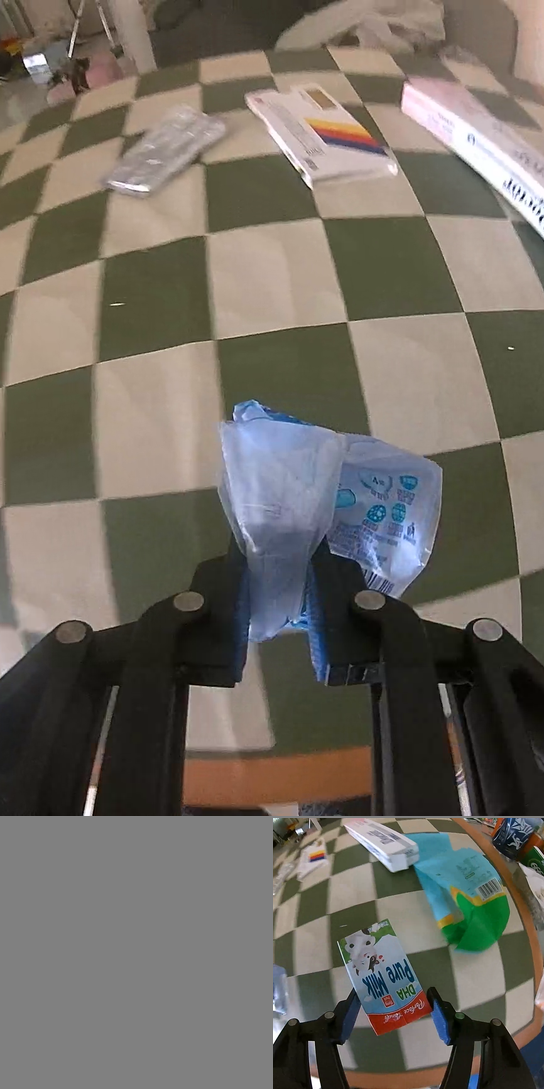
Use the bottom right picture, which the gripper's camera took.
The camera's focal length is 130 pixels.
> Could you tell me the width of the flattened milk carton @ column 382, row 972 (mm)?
Approx. 50 millimeters
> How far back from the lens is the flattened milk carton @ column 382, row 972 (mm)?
Approx. 107 millimeters
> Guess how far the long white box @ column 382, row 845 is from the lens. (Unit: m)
Approx. 0.143 meters
